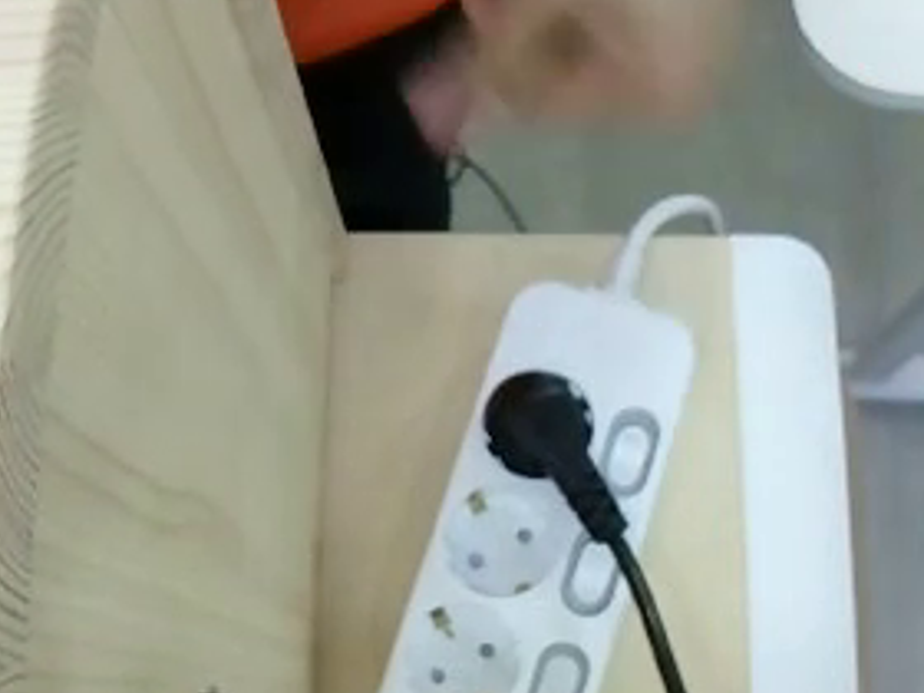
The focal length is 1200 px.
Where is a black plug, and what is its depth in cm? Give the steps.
Pixel: (536, 420)
Endpoints: (499, 385), (615, 501)
Apparent size = √((615 − 499)² + (501 − 385)²) = 164 px
Actual size ≈ 5.3 cm
Distance = focal length × actual size ÷ apparent size = 1200 × 5.3 ÷ 164 = 38.8 cm
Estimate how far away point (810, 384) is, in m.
0.451
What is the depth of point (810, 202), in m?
1.508
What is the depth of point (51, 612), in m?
0.165
